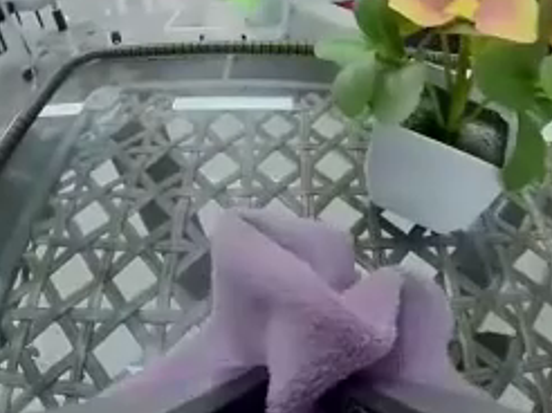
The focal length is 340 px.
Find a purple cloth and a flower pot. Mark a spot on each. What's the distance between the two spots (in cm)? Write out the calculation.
Purple cloth: at (292, 310), depth ≈ 9.9 cm
Flower pot: at (422, 180), depth ≈ 16.2 cm
Difference across the image ≈ 7.6 cm
Depth difference = 16.2 − 9.9 = 6.3 cm
Straight-line distance = √(difference across the image² + depth difference²) = √(7.6² + 6.3²) = 9.9 cm
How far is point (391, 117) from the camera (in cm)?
11.7
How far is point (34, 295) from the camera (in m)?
0.164
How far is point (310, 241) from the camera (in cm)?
12.1
